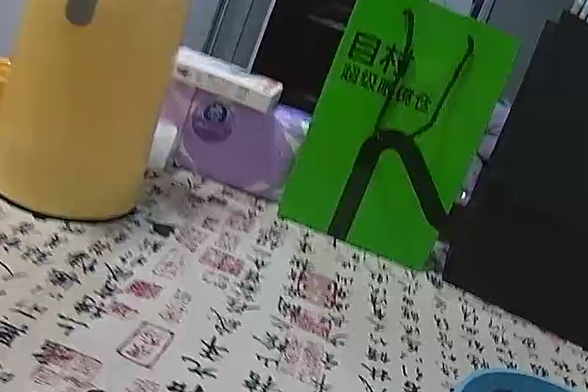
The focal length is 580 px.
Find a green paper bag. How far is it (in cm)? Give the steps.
Pixel: (416, 81)
Edge pixels: (320, 94), (473, 154)
Size in the image = sqrt((473 - 320)^2 + (154 - 94)^2) = 164 px
Real size ≈ 17.7 cm
Depth = focal length * real size / size in the image = 580 * 17.7 / 164 = 62.6 cm
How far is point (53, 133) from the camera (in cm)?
42.4
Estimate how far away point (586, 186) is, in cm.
57.0
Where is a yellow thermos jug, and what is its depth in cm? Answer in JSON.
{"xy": [100, 31], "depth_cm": 39.4}
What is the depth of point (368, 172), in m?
0.618
